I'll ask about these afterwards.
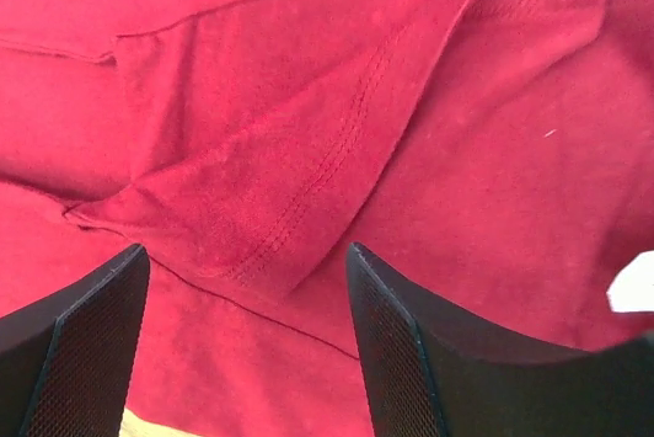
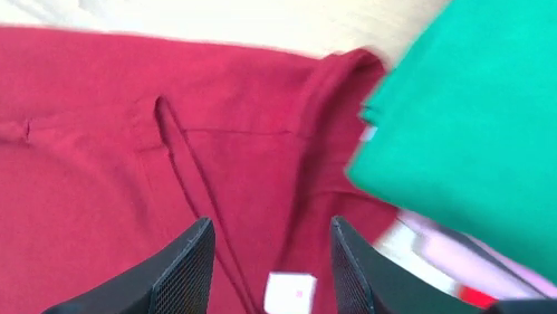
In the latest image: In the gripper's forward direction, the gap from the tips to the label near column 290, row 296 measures 3.1 centimetres.
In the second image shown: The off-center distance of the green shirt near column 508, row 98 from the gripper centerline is 9.9 centimetres right.
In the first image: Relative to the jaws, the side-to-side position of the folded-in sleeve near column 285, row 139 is 1.5 centimetres right.
